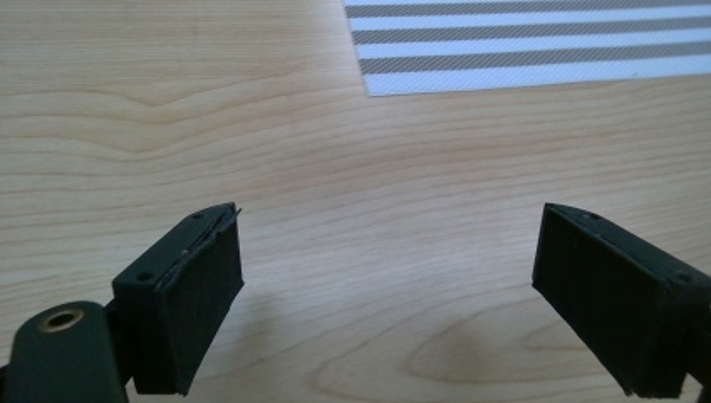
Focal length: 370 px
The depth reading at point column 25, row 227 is 12.5cm.
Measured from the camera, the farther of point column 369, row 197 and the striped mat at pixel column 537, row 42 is the striped mat at pixel column 537, row 42.
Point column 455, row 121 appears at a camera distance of 16.5cm.
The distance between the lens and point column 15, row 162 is 13.6cm.
